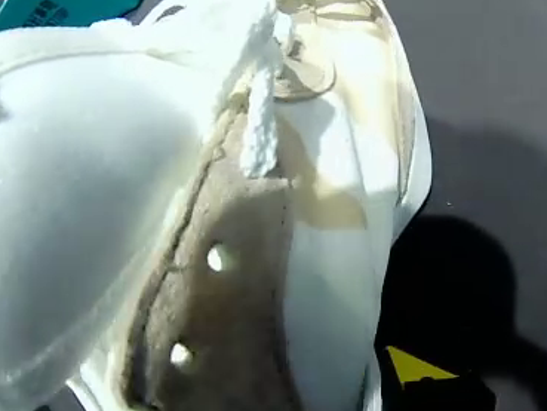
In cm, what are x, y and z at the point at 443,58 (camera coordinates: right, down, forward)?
(8.1, -7.8, 13.1)

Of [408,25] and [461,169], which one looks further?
[408,25]

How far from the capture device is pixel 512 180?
0.11m

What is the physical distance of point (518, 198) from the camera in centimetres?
10.7

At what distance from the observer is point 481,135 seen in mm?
118

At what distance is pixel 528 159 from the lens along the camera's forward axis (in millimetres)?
107

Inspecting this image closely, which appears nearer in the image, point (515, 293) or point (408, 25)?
point (515, 293)

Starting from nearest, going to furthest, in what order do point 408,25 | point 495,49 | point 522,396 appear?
point 522,396 → point 495,49 → point 408,25

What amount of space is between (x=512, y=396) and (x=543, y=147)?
12.1 centimetres

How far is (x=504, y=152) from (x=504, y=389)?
11.2cm

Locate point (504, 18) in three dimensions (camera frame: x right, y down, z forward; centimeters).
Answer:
(11.9, -11.2, 11.8)

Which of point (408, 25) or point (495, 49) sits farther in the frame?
point (408, 25)

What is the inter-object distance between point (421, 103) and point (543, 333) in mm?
124

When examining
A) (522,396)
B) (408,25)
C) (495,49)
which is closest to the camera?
(522,396)

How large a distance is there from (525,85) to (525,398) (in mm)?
156

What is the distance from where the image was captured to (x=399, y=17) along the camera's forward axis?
144 millimetres

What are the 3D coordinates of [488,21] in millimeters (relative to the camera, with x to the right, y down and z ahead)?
(109, -107, 122)

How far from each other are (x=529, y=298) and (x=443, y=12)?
0.517ft

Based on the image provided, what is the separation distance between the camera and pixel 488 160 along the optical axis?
0.12 m

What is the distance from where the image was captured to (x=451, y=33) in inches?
5.13

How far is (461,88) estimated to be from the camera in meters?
0.12

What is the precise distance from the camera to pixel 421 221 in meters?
0.13

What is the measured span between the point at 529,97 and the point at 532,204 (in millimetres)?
55
